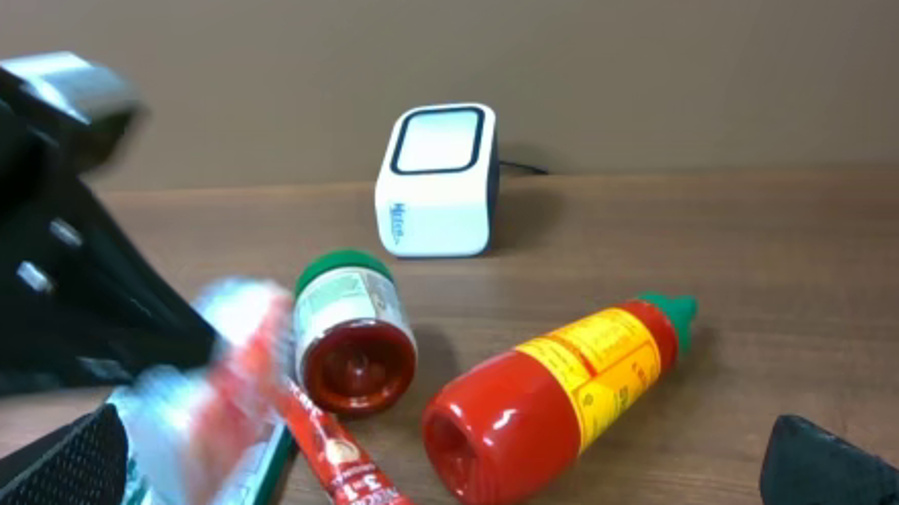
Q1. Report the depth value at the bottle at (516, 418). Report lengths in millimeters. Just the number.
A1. 276

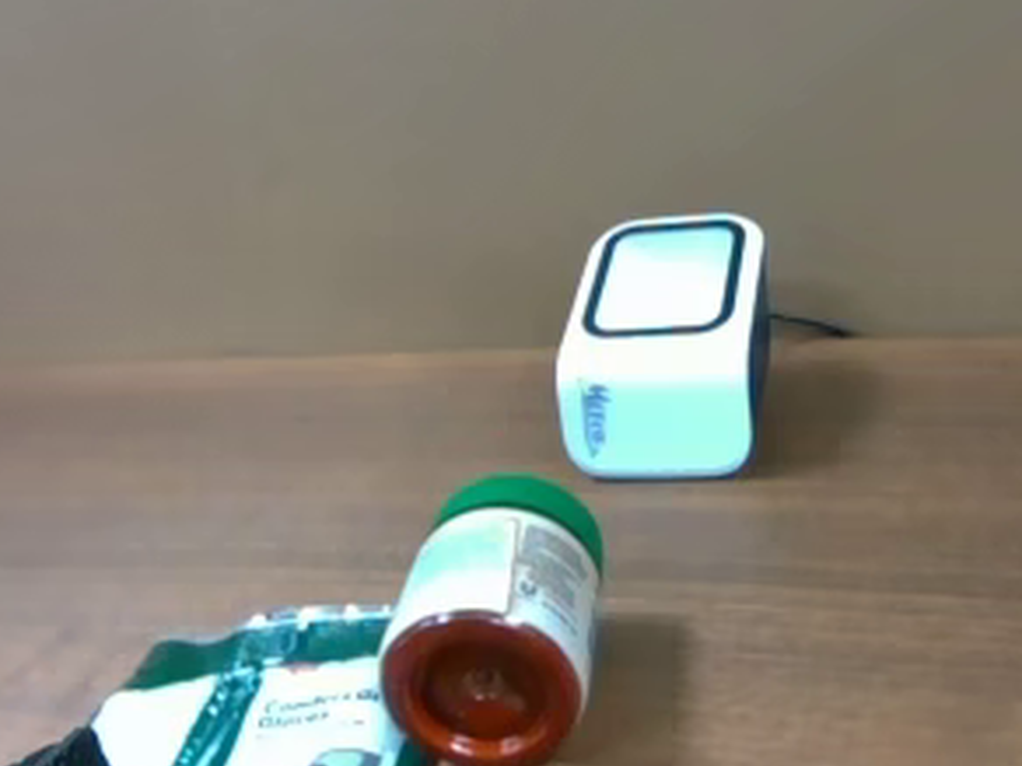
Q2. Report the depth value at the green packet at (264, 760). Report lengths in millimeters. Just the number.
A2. 360

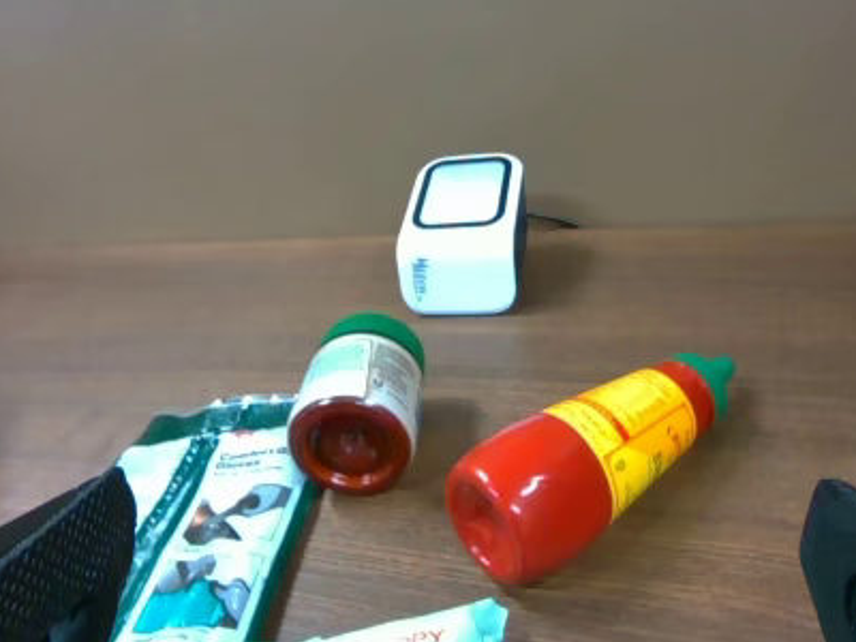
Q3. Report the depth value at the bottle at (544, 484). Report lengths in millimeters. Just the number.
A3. 276

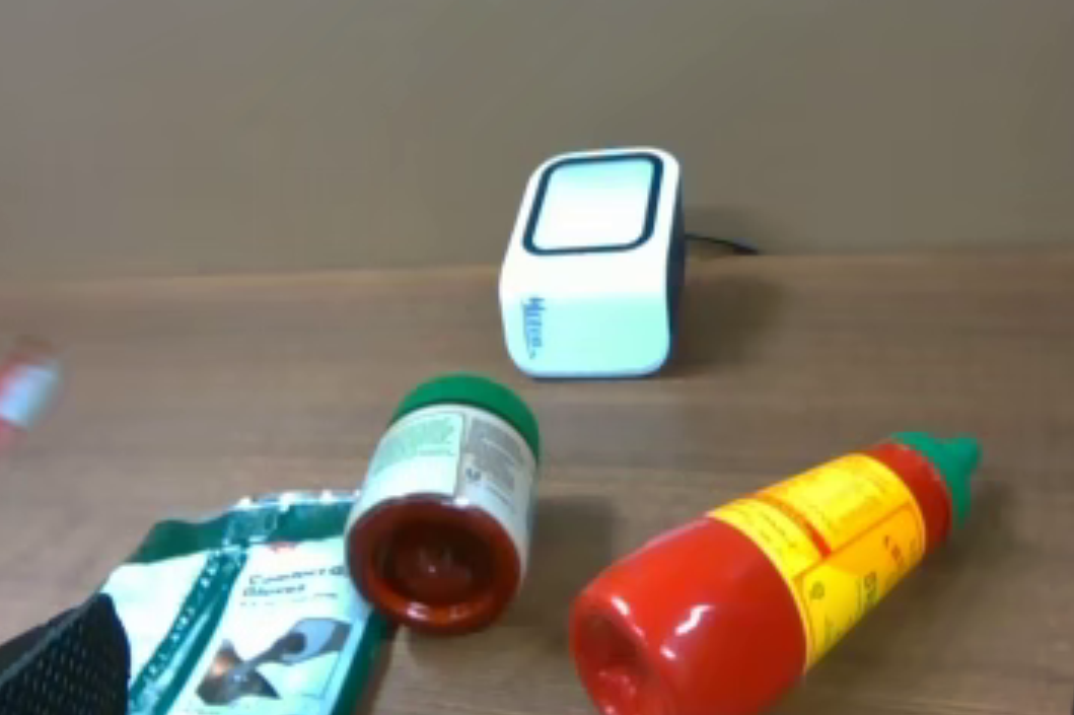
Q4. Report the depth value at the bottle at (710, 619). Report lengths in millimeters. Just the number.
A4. 276

